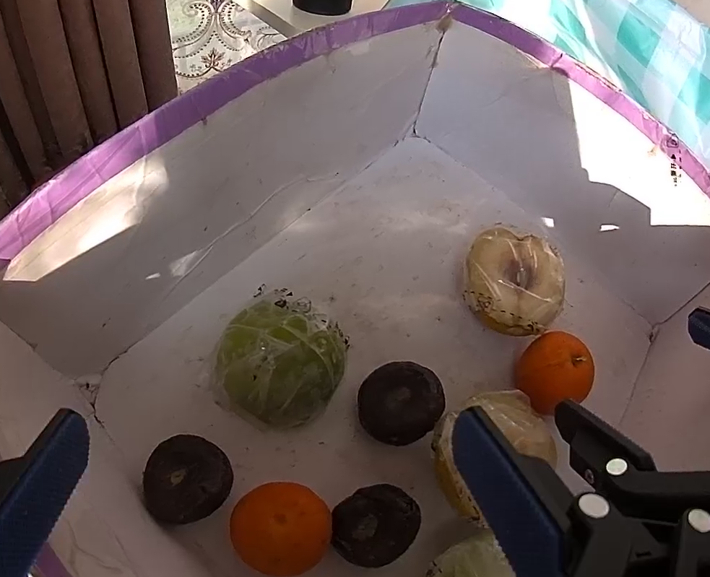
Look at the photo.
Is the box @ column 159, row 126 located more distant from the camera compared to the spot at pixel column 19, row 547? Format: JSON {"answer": true}
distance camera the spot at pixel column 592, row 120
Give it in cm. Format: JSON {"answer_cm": 24.3}
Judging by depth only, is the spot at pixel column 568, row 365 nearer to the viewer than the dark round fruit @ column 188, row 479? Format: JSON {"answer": false}
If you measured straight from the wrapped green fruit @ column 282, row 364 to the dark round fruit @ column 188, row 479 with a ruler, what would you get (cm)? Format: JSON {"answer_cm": 6.5}
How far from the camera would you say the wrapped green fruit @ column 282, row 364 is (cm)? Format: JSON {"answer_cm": 18.9}
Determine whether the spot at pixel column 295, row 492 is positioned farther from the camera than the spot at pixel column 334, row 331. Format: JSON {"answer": false}
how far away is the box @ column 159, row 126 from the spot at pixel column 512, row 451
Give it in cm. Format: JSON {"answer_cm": 15.3}
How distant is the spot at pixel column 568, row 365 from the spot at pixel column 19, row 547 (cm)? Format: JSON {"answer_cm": 23.3}
